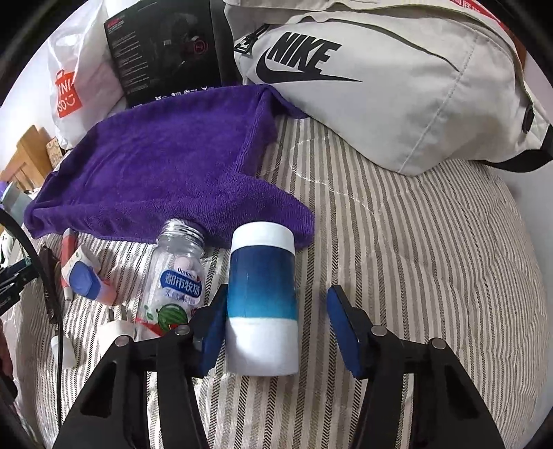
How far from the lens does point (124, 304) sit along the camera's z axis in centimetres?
11.9

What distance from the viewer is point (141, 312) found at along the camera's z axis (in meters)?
0.084

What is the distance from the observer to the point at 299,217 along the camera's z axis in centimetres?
13.4

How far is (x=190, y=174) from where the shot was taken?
7.02 inches

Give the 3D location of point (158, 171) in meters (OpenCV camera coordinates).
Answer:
(-0.125, -0.065, 0.185)

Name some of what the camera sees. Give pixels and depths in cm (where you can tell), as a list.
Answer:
- clear bottle [176, 276]
- grey Nike bag [397, 79]: 10.8 cm

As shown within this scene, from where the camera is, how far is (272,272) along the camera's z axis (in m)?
0.098

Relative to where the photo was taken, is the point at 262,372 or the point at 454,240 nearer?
the point at 262,372

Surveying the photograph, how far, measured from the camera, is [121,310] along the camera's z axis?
11.5 cm

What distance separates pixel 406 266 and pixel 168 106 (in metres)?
0.341

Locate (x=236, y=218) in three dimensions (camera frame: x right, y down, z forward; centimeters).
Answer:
(-2.6, -0.9, 12.1)

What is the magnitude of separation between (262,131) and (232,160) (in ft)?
0.128

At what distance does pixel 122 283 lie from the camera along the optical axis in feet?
0.419

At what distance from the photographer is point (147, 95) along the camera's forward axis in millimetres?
274

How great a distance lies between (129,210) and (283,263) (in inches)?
4.37

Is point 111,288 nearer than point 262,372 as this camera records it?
No

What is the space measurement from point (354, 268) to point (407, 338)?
0.194 ft

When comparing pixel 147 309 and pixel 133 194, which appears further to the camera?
pixel 133 194
